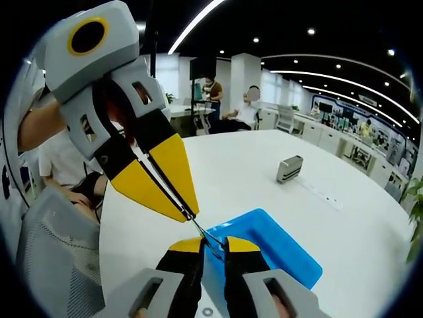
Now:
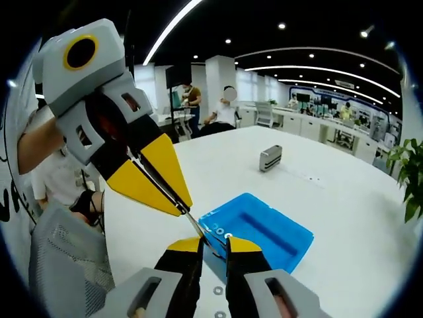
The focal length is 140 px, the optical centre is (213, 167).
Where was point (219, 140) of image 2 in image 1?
[237, 140]
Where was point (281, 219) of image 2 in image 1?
[293, 246]
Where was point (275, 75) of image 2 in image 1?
[300, 81]
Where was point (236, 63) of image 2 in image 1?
[262, 64]
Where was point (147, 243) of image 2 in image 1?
[142, 245]
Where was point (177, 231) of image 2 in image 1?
[176, 238]
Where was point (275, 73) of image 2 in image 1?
[300, 79]
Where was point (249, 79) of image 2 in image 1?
[274, 81]
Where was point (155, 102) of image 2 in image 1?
[177, 92]
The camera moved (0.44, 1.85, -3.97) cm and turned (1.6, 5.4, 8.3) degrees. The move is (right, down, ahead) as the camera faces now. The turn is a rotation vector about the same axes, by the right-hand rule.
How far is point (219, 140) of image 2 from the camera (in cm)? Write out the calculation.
In image 1: (237, 140)
Lens distortion: small
With the camera's turn undone = (237, 140) rotated by (-1.6, -5.4, -8.3) degrees = (220, 142)
Parallax in y = 142 - 140 = 2 px, too small to triangulate
Estimated depth ≈ 79.6 cm
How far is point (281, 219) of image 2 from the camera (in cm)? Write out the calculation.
In image 1: (293, 246)
Lens distortion: too large to triangulate
Estimated depth ≈ 22.3 cm
